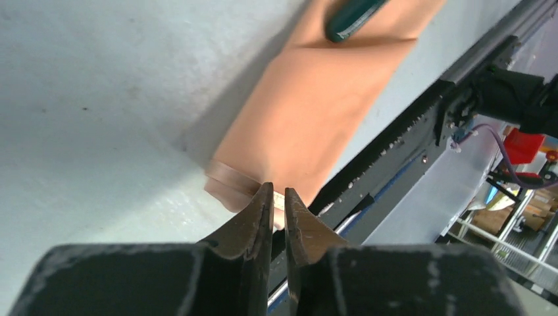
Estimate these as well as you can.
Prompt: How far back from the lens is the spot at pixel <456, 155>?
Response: About 495 millimeters.

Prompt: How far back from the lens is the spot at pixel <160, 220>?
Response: About 149 millimeters.

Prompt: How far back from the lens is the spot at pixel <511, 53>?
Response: About 420 millimeters.

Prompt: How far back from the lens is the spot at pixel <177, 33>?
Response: About 116 millimeters.

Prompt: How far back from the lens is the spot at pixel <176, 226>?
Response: About 157 millimeters.

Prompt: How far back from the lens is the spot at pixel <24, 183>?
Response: About 103 millimeters.

